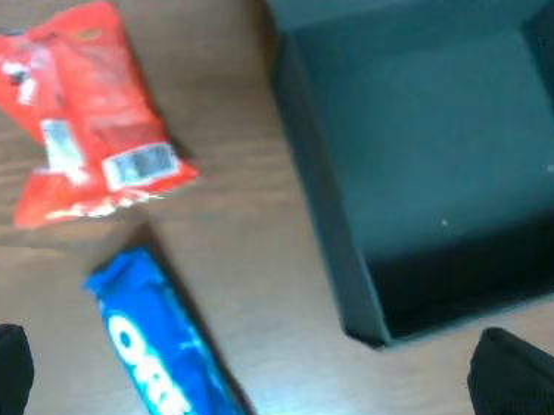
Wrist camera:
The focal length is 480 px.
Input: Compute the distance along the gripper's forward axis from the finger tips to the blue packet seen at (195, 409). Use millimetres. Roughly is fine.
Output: 112
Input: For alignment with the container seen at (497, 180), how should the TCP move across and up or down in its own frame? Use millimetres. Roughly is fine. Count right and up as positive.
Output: [176, -74]
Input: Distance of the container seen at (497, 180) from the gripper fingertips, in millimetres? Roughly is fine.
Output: 301
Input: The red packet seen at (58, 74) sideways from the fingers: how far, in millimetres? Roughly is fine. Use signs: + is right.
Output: -118
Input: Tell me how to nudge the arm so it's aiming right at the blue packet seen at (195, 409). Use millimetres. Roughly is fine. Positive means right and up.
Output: [-29, -158]
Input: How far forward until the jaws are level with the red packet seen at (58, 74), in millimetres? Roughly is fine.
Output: 225
